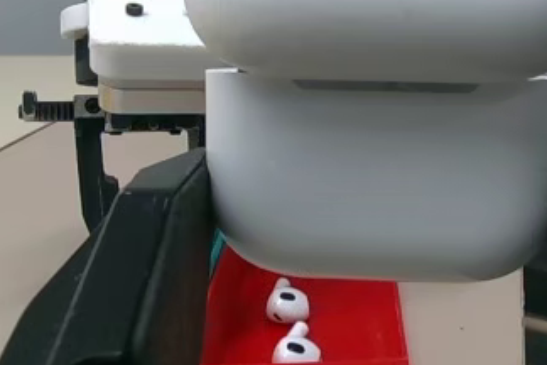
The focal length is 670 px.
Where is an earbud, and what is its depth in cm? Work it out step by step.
Pixel: (286, 306)
Endpoints: (270, 293), (304, 320)
Span in pixels = √((304 − 270)² + (320 − 293)²) = 43 px
True span ≈ 1.7 cm
Distance = focal length × true span ÷ span in pixels = 670 × 1.7 ÷ 43 = 26.5 cm
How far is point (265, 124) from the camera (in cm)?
8.9
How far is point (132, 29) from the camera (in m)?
0.198
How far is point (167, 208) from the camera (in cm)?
8.0
